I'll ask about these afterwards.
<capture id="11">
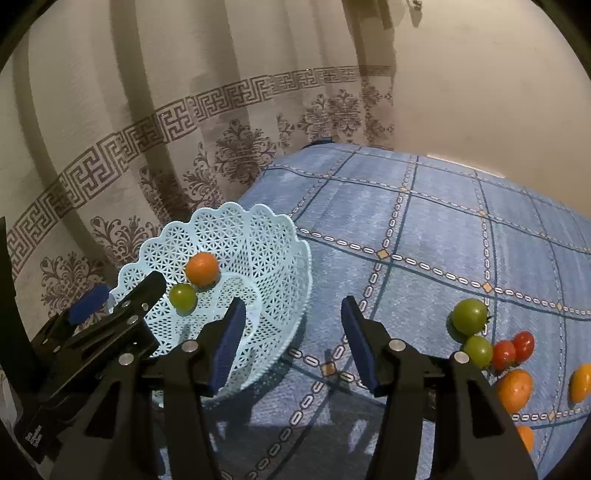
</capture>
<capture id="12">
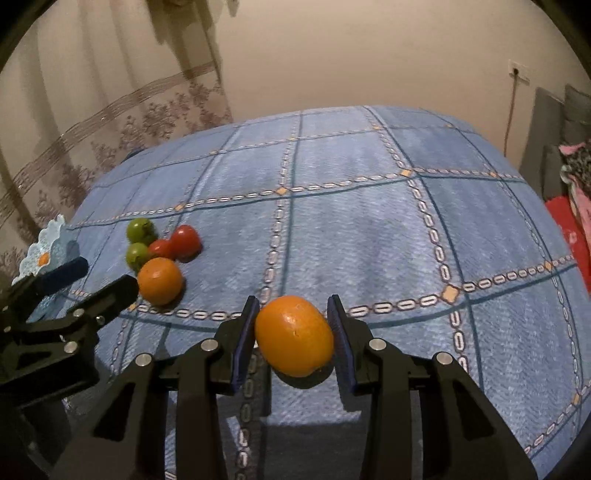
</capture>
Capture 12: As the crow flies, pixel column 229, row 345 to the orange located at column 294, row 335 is 2.8 cm.
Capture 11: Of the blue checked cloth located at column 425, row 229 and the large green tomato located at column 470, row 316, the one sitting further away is the blue checked cloth.
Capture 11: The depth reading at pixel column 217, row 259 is 25.8 cm.
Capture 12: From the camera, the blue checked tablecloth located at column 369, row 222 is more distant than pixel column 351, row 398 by 7.5 cm.
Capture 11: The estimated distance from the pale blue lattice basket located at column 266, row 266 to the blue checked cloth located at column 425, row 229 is 18.9 cm.
